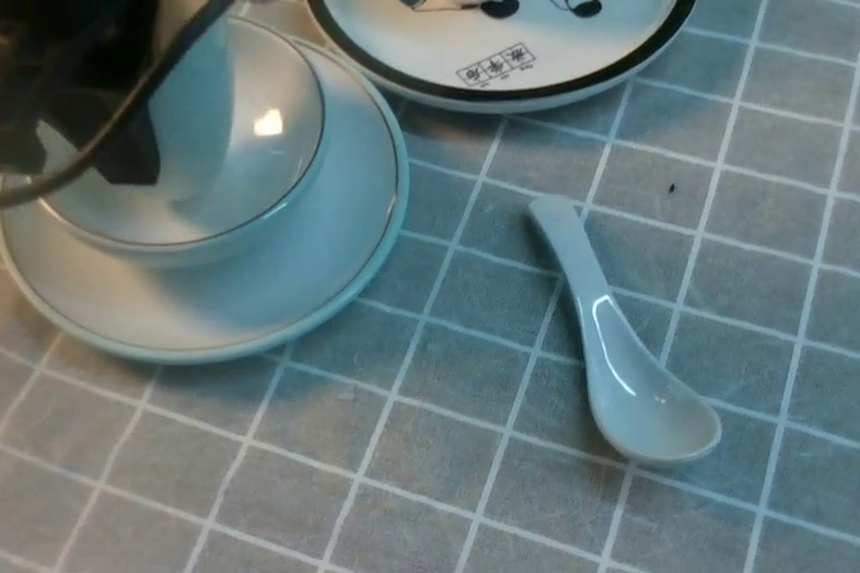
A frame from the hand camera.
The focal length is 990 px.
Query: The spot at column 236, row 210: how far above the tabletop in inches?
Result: roughly 1.8 inches
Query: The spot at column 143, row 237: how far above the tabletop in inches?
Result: roughly 1.8 inches
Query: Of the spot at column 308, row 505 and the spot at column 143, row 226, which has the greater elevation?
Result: the spot at column 143, row 226
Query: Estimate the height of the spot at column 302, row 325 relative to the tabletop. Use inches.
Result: roughly 0.8 inches
